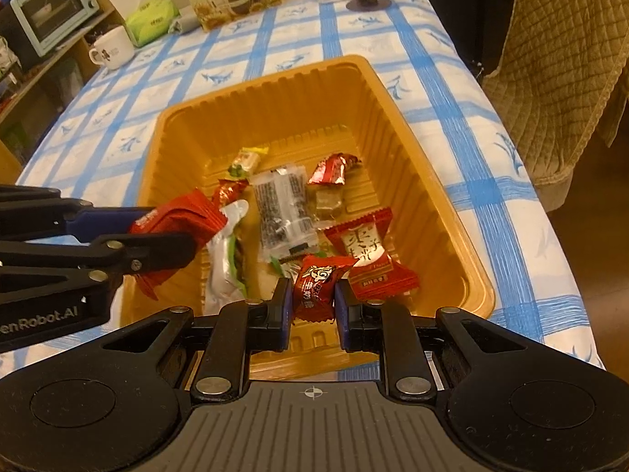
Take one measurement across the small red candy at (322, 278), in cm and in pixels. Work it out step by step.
Physical size ≈ 3.0 cm
Edge pixels: (307, 321), (331, 256)
Size in the image = √((331 − 307)² + (321 − 256)²) = 69 px
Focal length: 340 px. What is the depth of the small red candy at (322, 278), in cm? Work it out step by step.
Depth = focal length × physical size ÷ size in the image = 340 × 3.0 ÷ 69 = 14.8 cm
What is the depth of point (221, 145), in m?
0.345
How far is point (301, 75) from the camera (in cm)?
31.5
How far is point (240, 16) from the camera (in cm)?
64.2
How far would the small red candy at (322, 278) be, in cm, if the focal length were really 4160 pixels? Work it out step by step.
Depth = focal length × physical size ÷ size in the image = 4160 × 3.0 ÷ 69 = 180.9 cm
